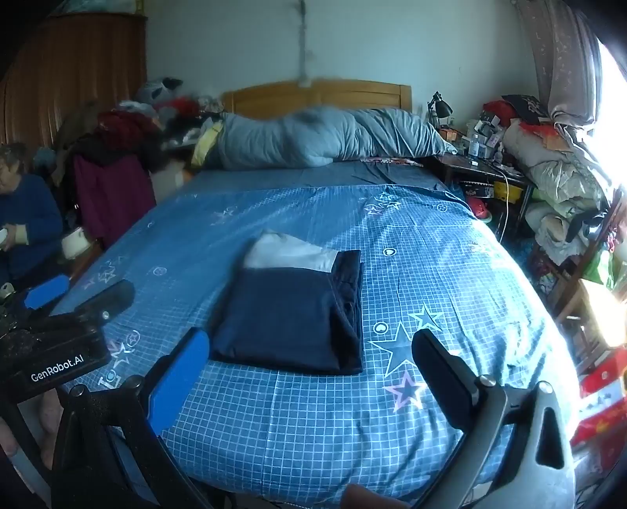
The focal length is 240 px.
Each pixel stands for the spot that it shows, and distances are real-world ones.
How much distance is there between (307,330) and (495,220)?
1609 millimetres

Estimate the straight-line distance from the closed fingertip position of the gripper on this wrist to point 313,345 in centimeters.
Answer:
27.4

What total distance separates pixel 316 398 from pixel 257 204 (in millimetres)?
759

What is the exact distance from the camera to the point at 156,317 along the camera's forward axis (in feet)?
1.512

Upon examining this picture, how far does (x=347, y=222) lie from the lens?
772 mm

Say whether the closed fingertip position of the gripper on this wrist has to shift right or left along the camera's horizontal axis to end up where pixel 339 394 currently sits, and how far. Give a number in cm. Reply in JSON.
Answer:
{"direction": "right", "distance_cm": 4.1}

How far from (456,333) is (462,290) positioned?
0.132 metres

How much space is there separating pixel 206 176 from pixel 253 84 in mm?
932

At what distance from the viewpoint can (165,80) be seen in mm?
1353

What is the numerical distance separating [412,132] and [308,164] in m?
0.630

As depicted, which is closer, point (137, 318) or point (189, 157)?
point (137, 318)

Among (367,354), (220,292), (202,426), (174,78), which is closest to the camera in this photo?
(202,426)

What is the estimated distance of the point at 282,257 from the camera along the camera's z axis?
557 millimetres

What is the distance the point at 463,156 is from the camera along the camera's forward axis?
1253 mm

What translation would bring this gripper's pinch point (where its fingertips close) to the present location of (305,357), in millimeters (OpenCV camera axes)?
(-13, 117, 241)

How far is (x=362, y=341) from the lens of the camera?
1.353 feet

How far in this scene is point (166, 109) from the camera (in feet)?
4.533

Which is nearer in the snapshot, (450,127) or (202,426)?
(202,426)

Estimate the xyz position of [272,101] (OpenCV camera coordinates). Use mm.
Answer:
(-312, -1253, 1571)

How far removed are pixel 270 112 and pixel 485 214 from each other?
1.714 meters

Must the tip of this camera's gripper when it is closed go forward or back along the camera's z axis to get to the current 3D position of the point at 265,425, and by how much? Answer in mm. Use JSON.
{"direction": "forward", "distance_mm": 160}

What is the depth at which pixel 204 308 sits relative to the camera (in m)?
0.485

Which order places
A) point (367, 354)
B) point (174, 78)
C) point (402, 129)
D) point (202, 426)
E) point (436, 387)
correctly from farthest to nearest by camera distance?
point (174, 78)
point (402, 129)
point (367, 354)
point (202, 426)
point (436, 387)

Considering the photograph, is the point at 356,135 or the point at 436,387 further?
the point at 356,135

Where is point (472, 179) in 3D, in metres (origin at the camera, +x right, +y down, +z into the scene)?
(1.010, -0.522, 1.222)

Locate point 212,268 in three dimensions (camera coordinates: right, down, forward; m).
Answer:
(-0.264, 0.016, 0.599)

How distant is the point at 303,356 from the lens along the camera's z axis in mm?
369
